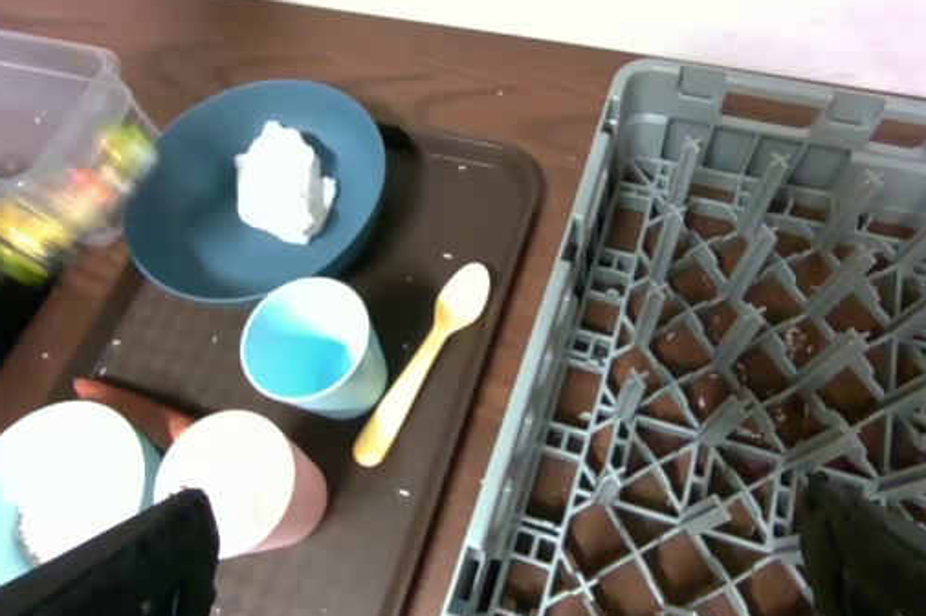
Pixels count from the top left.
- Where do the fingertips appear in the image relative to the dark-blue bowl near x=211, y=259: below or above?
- In the image, the fingertips are below the dark-blue bowl near x=211, y=259.
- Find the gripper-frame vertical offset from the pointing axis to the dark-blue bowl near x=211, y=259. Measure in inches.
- The gripper should go 3.1 in down.
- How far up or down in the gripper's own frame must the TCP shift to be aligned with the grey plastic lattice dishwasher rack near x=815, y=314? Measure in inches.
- It's 3.5 in down in the gripper's frame.
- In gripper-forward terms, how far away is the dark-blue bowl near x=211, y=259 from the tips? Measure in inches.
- Looks like 14.6 in.
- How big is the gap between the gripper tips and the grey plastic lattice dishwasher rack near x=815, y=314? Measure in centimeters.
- My estimate: 37.0 cm.
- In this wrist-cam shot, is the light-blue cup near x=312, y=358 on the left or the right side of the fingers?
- Left, no doubt.
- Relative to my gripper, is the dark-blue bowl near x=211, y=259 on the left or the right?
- Looks like left.
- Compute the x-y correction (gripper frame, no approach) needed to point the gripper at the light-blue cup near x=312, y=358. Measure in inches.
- The gripper should go 4.8 in left and 4.5 in down.
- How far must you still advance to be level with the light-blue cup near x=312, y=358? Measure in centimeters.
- About 27.1 cm.
